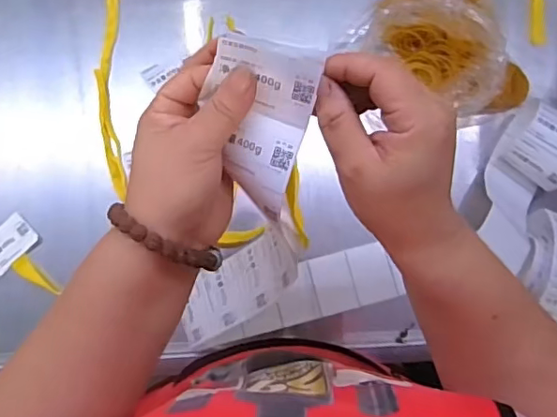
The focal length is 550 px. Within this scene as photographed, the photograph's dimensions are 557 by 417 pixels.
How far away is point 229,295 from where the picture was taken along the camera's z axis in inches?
20.31

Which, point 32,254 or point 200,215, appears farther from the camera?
point 32,254

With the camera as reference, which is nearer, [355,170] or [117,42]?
[355,170]

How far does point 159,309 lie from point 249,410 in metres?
0.08

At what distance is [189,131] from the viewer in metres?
0.31

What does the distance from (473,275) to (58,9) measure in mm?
546

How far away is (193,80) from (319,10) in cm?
32.5

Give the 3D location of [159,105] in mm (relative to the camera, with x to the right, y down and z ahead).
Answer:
(-72, -62, 326)

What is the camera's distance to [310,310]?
0.60 metres

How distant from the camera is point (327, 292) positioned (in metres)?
0.60

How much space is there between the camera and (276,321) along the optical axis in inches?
23.41

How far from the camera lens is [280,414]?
0.30 m

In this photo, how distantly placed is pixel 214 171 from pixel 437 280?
0.15 meters

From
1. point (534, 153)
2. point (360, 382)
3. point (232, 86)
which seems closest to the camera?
point (232, 86)

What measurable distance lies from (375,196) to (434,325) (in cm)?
11.4

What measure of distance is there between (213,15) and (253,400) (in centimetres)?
45.1

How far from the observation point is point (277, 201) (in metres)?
0.33

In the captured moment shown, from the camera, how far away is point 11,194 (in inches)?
23.79

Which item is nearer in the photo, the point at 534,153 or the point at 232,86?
the point at 232,86

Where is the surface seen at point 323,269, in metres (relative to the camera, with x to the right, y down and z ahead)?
(0.048, 0.065, 0.604)

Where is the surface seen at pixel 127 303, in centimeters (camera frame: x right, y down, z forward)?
(-8.8, 5.4, 31.9)

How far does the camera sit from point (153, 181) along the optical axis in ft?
1.03

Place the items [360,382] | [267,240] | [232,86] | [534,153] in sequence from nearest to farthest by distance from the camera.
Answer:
1. [232,86]
2. [360,382]
3. [267,240]
4. [534,153]
